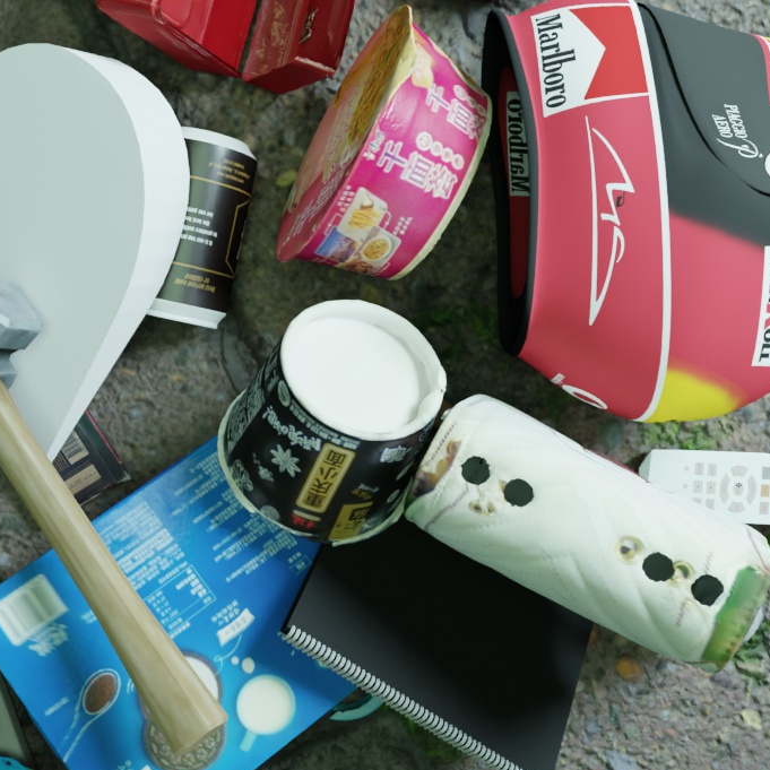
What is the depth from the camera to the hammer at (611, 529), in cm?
72.8
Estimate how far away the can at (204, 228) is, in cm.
72.4
